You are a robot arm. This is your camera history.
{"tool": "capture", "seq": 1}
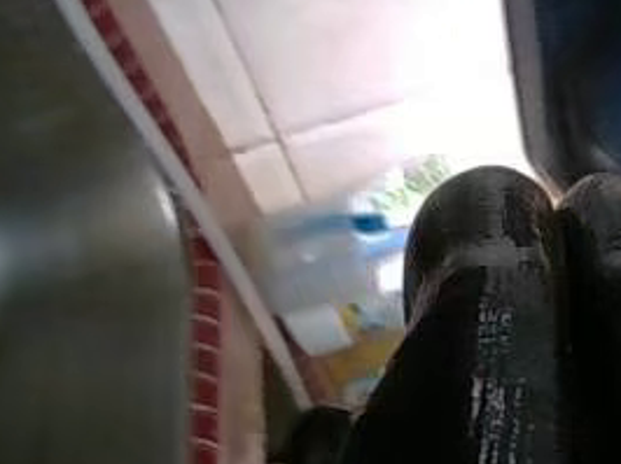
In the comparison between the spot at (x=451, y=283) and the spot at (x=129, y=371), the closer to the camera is the spot at (x=451, y=283).
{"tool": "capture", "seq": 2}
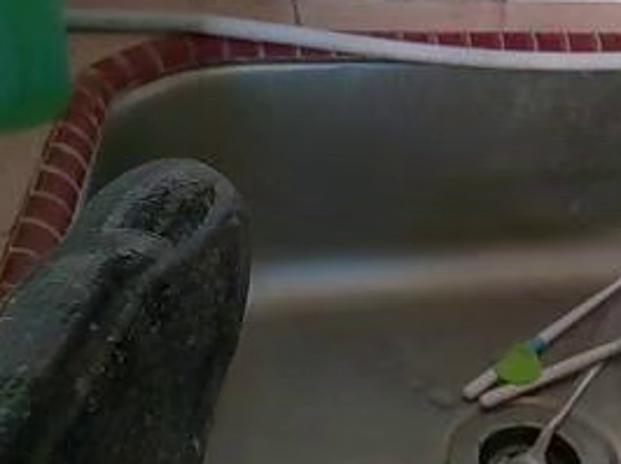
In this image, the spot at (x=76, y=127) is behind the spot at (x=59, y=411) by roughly thirty-four centimetres.
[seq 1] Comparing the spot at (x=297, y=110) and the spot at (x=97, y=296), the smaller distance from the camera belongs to the spot at (x=97, y=296).
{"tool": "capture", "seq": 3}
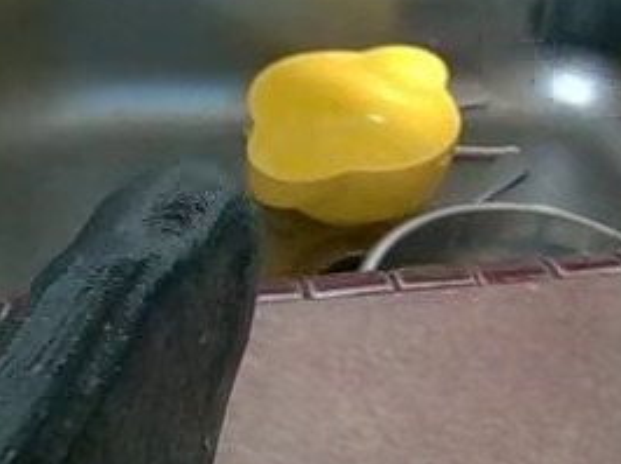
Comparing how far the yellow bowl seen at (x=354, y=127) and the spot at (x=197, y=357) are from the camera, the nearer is the spot at (x=197, y=357).
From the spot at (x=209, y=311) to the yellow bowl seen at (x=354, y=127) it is thirty-nine centimetres.
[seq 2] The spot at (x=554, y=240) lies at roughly fifty-five centimetres from the camera.
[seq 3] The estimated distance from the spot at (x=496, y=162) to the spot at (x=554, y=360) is thirty-four centimetres.
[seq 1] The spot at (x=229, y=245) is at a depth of fifty-seven centimetres.
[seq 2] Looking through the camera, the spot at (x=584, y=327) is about fifty-two centimetres away.
